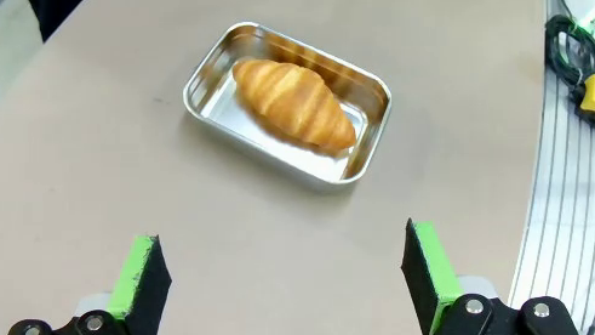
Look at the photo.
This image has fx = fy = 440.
Question: Does the croissant at x=284, y=92 have a width larger than 3 centimeters?
a: No
b: Yes
Answer: b

Question: What's your best estimate of how long the croissant at x=284, y=92 is?
a: 29 centimeters
b: 14 centimeters
Answer: b

Question: How far from the camera would you say the croissant at x=284, y=92 is?
a: 176 centimeters
b: 111 centimeters
c: 69 centimeters
d: 44 centimeters
Answer: d

